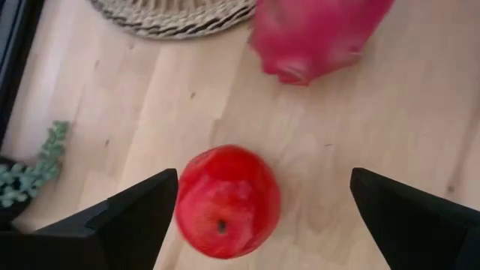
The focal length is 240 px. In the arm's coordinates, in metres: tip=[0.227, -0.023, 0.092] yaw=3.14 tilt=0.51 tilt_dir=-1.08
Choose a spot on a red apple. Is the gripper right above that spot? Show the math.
Red apple: at (227, 200)
Spot straight below the gripper: (286, 170)
Gap right in the image: about -0.032 m
Gap up in the image: about -0.017 m
Image right, in the arm's axes = (cos(yaw), sin(yaw)) = (cos(3.14), sin(3.14)) = (-1.000, 0.002)
Image up, in the arm's axes = (-sin(yaw), cos(yaw)) = (-0.002, -1.000)
Move = gap right * image right + gap up * image up = -0.032 * (-1.000, 0.002) + (-0.017) * (-0.002, -1.000) = (0.032, 0.017) m
Goal = tip + move = (0.227, -0.023) + (0.032, 0.017) = (0.259, -0.006) m
Length of the move = sqrt(0.032^2 + 0.017^2) = 0.036 m
Lined up (within 0.02 m)? 0.036 >= 0.02, so no
